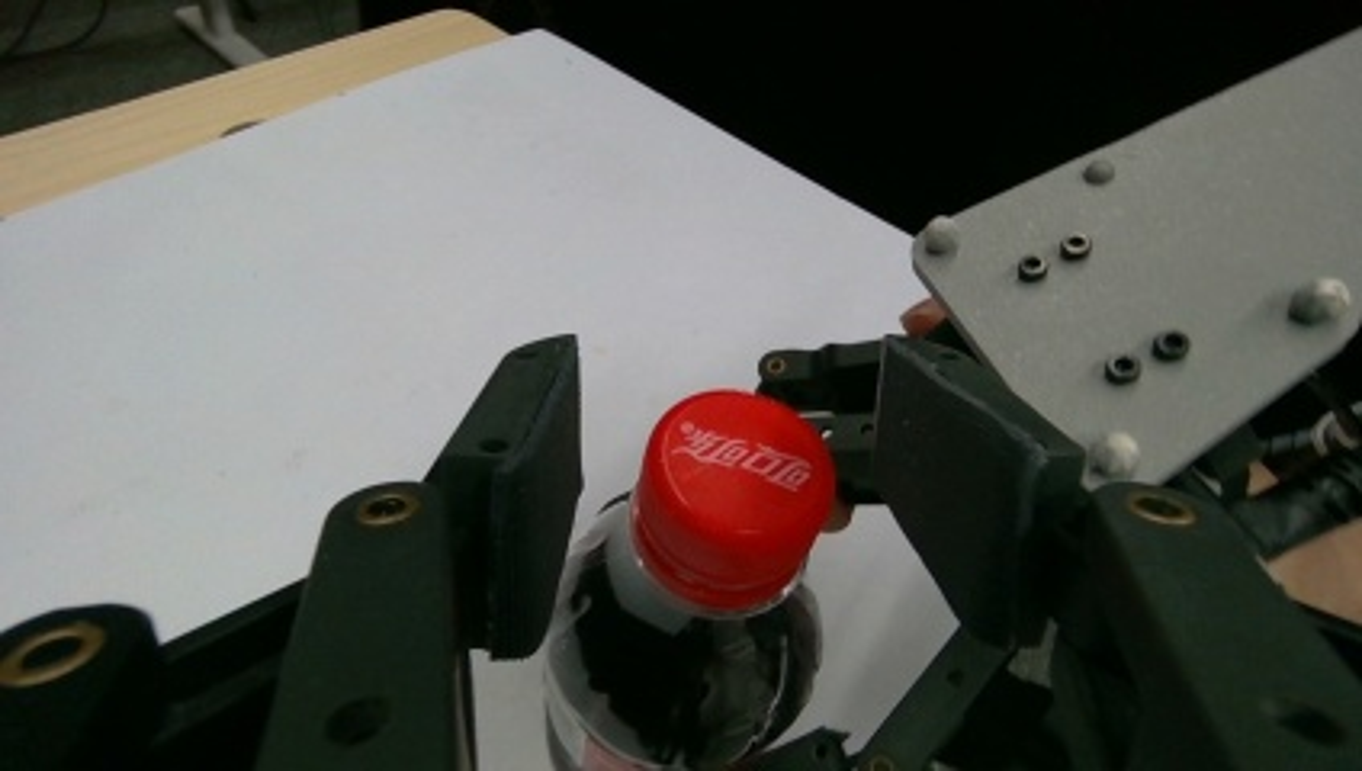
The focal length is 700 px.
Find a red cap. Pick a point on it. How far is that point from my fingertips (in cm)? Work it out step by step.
Where the fingertips would meet: pixel (744, 425), depth ≈ 11.2 cm
Red cap: pixel (730, 493), depth ≈ 11.6 cm
Ahead = object depth - fingertip depth = 11.6 - 11.2 = 0.4 cm
Right of the fingertips ≈ -0.2 cm
Down from the fingertips ≈ 1.2 cm
Straight-line distance = √(ahead² + right² + down²) = √(0.4² + (-0.2)² + 1.2²) = 1.3 cm
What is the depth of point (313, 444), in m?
0.303
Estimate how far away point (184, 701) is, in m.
0.064
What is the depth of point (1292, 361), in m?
0.105
